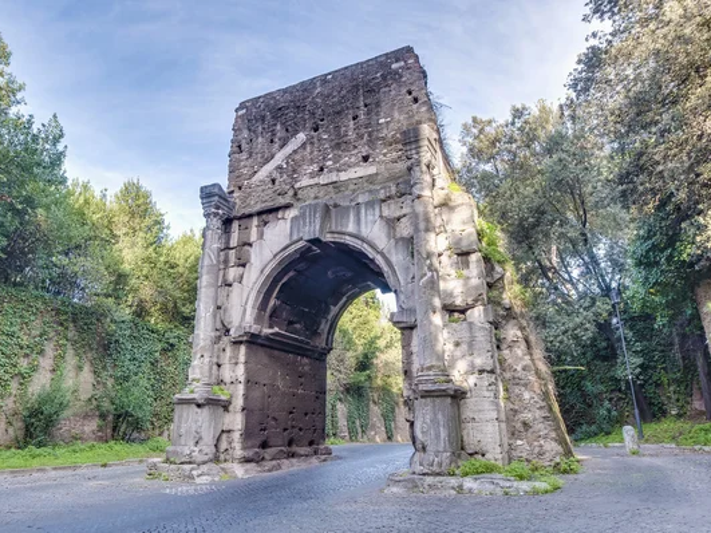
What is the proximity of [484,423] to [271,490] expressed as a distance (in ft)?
10.1

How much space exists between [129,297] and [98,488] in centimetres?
1378

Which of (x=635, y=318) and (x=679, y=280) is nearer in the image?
(x=679, y=280)

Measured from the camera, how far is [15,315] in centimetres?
1263

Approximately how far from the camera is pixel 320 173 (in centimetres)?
1033

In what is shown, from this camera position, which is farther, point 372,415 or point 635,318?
point 372,415

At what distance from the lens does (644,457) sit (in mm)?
10640

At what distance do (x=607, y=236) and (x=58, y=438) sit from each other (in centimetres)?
1824

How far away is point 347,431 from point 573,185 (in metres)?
14.7

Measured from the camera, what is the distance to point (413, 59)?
1030 centimetres

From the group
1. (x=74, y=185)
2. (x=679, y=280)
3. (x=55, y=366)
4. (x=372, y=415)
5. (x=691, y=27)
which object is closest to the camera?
(x=691, y=27)

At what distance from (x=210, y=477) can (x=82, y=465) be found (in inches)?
170

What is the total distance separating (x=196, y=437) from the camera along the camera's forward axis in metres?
8.64

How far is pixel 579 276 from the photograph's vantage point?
64.1 ft

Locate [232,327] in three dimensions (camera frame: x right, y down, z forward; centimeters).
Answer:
(-236, 116, 988)

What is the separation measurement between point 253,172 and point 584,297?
12940mm

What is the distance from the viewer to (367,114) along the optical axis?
1030 centimetres

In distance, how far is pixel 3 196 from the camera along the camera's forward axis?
13.4 metres

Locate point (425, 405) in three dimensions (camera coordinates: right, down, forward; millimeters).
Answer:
(969, 1935, 7308)

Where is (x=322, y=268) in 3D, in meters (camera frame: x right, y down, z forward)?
(-0.70, 0.04, 10.84)

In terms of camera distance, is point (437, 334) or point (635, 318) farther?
point (635, 318)

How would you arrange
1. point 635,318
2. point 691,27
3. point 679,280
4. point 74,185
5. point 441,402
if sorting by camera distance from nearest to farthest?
point 441,402
point 691,27
point 679,280
point 635,318
point 74,185

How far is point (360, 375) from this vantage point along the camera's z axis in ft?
83.0
